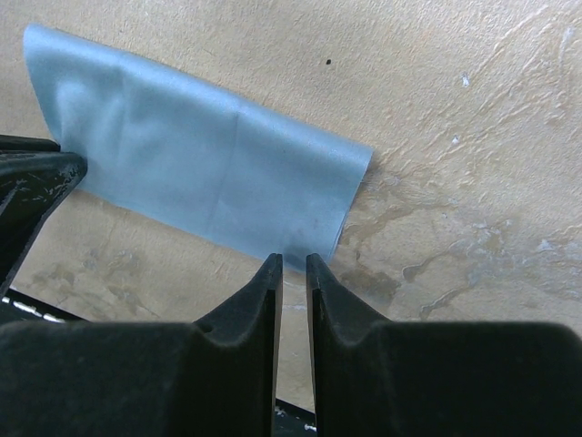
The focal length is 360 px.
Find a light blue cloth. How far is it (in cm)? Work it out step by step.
Pixel: (183, 152)
Endpoints: (37, 94), (345, 216)
Apparent size = sqrt((345 - 37)^2 + (216 - 94)^2) = 331 px
Real size ≈ 14.1 cm
Distance from the camera = focal length * real size / apparent size = 360 * 14.1 / 331 = 15.3 cm
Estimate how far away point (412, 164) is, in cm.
13.4
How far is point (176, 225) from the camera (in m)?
0.17
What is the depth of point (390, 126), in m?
0.13
